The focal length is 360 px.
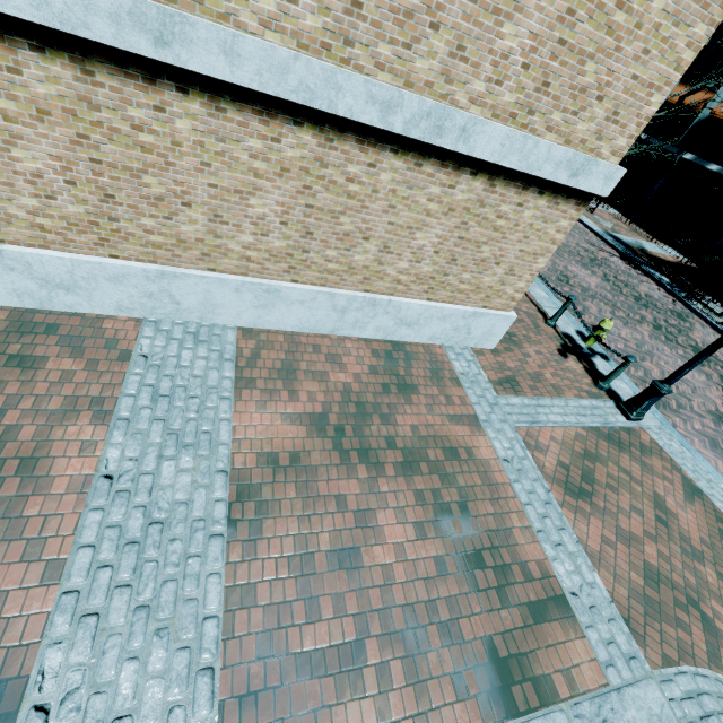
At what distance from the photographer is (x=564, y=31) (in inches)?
151

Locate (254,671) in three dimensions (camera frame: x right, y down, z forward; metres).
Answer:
(-0.88, 2.55, 2.97)

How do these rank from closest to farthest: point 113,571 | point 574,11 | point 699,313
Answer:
point 113,571 < point 574,11 < point 699,313

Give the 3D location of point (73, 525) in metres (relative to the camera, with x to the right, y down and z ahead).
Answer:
(-2.63, 1.50, 3.30)

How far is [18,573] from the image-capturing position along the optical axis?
297cm

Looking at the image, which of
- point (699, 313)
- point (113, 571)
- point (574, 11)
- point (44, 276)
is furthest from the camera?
point (699, 313)

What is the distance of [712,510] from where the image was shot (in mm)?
6102

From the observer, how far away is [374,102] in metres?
3.88

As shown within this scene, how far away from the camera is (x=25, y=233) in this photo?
4234mm

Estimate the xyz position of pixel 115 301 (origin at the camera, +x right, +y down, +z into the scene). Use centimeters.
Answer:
(-338, -83, 497)

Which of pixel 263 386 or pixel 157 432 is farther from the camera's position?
pixel 263 386

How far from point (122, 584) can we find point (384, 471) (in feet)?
9.36

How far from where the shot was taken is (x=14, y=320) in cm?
462

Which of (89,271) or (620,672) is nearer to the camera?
(620,672)

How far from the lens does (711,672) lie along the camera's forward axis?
4066mm

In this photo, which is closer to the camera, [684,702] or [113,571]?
[113,571]

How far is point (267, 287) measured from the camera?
17.3 feet

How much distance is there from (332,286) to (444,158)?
2.30m

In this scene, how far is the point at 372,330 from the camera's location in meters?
6.34

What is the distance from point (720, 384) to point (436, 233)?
983 centimetres

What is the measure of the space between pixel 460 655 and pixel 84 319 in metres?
6.02

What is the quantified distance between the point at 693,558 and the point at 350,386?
553cm

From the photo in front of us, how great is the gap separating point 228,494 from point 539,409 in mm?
5273
